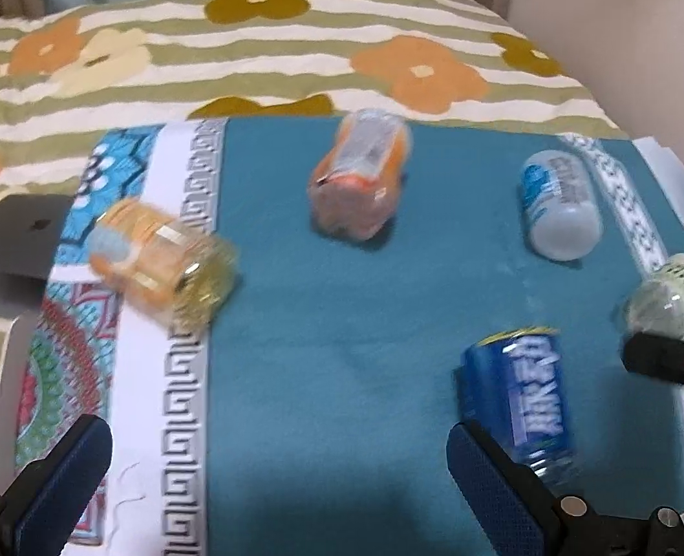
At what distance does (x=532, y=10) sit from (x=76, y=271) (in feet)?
4.847

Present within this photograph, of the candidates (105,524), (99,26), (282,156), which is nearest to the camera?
(105,524)

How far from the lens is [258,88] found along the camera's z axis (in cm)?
65.6

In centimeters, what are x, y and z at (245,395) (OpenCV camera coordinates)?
(-5.6, 7.0, 22.4)

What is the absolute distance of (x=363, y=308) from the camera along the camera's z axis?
262mm

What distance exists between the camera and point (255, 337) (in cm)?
24.3

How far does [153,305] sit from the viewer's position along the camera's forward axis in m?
0.210

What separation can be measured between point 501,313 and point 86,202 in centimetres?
33.8

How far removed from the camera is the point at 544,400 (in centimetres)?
18.0

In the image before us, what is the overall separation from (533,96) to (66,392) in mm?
924

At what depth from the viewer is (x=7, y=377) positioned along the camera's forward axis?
0.173 m

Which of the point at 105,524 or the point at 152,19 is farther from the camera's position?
the point at 152,19

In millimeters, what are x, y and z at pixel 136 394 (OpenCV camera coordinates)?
(-126, 71, 215)

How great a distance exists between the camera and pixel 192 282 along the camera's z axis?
0.210m

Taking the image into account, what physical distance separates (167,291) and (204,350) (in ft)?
0.175

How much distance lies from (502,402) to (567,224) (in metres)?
0.153

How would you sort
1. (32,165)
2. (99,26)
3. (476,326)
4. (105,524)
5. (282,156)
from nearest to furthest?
(105,524)
(476,326)
(282,156)
(32,165)
(99,26)

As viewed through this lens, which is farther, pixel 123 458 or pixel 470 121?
pixel 470 121

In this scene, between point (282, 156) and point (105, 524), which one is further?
point (282, 156)

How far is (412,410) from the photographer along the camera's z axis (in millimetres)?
232

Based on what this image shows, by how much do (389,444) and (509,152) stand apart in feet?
0.991

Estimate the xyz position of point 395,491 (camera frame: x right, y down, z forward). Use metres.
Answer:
(0.035, 0.121, 0.206)

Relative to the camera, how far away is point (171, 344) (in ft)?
0.766
